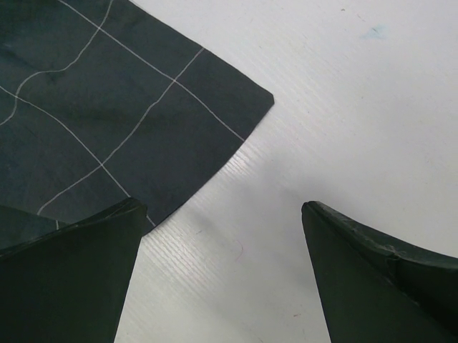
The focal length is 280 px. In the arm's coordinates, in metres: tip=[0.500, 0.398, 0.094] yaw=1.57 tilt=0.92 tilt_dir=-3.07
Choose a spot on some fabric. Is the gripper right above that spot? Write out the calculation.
Fabric: at (118, 108)
Spot straight below the gripper: (232, 197)
Offset right in the image ≈ -0.093 m
Offset up in the image ≈ 0.070 m
Image right, in the arm's axes = (cos(yaw), sin(yaw)) = (cos(1.57), sin(1.57)) = (0.001, 1.000)
Image up, in the arm's axes = (-sin(yaw), cos(yaw)) = (-1.000, 0.001)
Move = offset right × image right + offset up × image up = -0.093 × (0.001, 1.000) + 0.070 × (-1.000, 0.001) = (-0.070, -0.093) m
Goal = tip + move = (0.500, 0.398) + (-0.070, -0.093) = (0.430, 0.305) m
Distance to move = √((-0.070)² + (-0.093)²) = 0.116 m
Lined up (within 0.02 m)? 0.116 ≥ 0.02, so no
